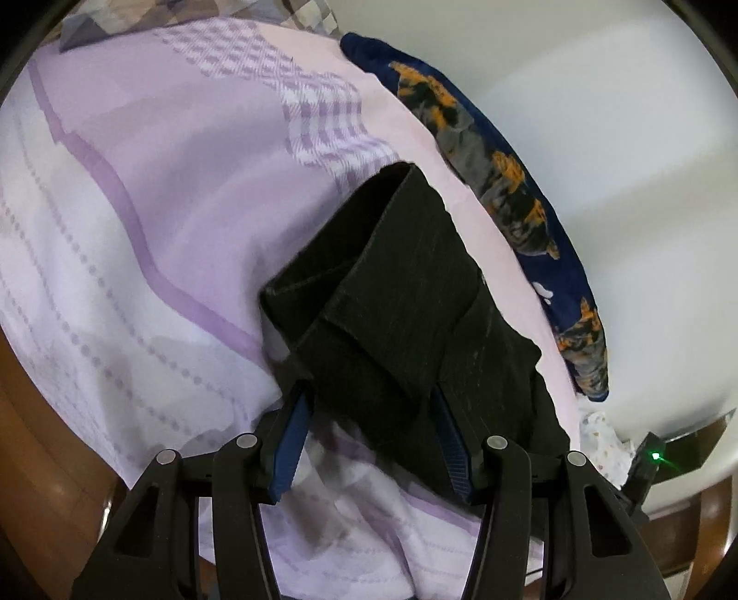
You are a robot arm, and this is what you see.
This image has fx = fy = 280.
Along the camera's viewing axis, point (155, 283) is 10 cm out.
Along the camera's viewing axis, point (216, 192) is 13 cm out.
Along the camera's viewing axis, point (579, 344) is 57 cm out.
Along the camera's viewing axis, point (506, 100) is 41 cm out.
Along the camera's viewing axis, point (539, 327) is 50 cm out.
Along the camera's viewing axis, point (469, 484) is 7 cm out.
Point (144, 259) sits 10 cm from the camera.
